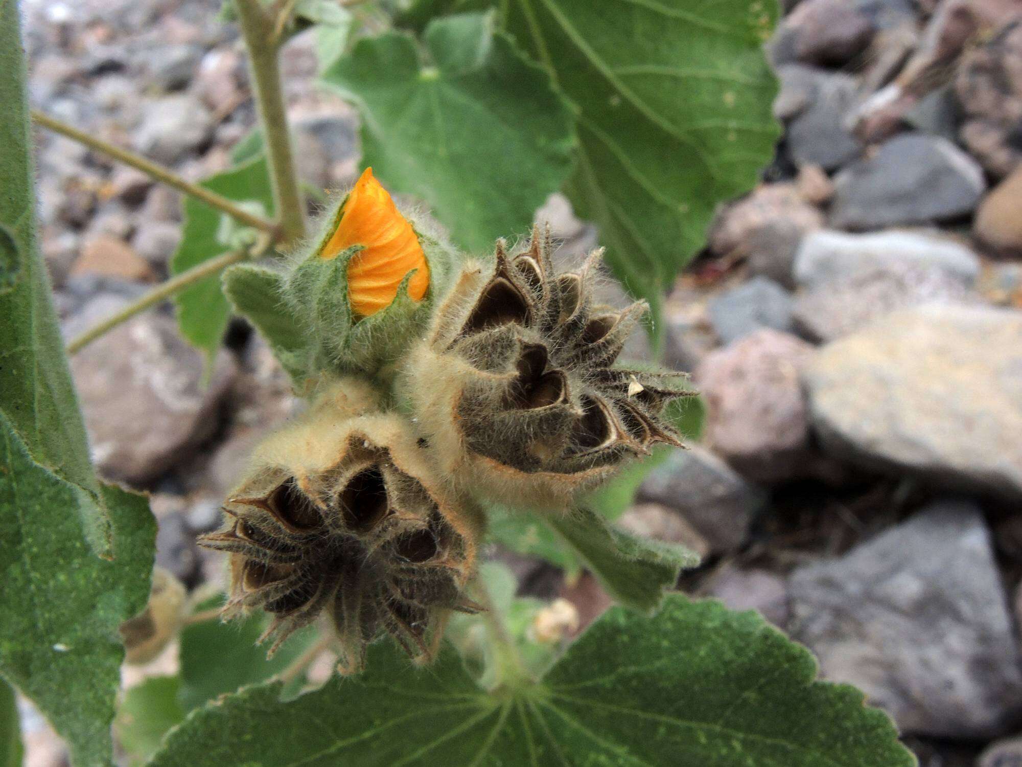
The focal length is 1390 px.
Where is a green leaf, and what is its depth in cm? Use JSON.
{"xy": [460, 125], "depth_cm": 12.9}
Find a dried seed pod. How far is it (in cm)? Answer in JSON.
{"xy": [347, 532], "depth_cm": 8.6}
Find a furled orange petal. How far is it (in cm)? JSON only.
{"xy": [379, 248], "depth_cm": 9.0}
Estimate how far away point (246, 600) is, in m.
0.087
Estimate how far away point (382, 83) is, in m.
0.129
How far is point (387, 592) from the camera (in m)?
0.090
